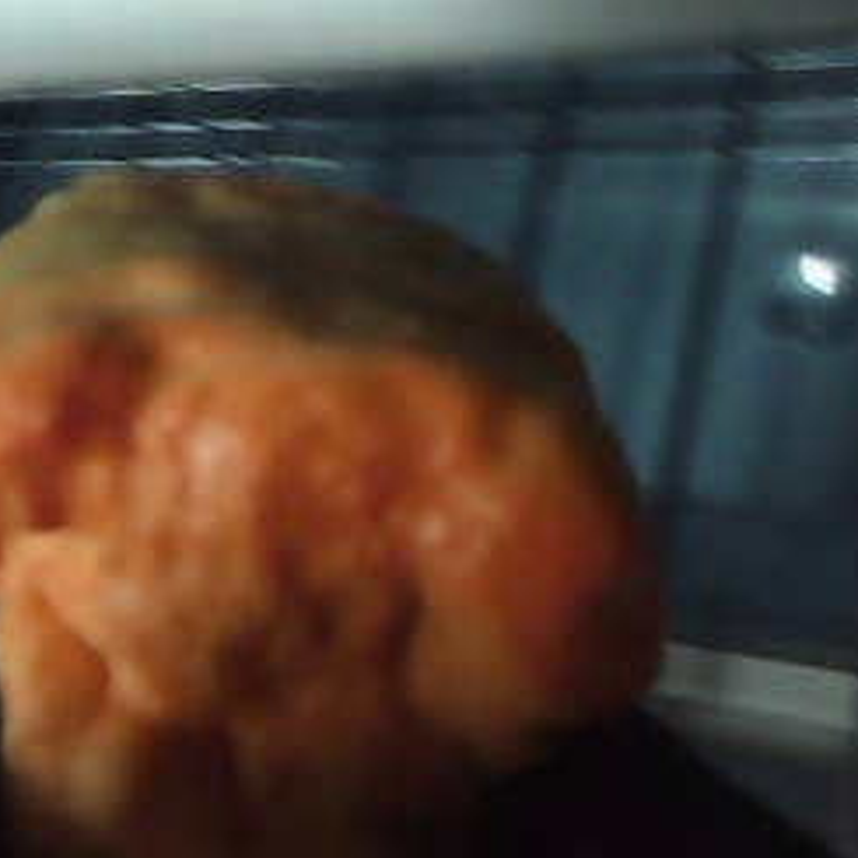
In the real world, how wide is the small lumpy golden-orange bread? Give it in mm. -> The small lumpy golden-orange bread: about 40 mm.
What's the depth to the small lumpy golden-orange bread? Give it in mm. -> It's roughly 81 mm from the lens.
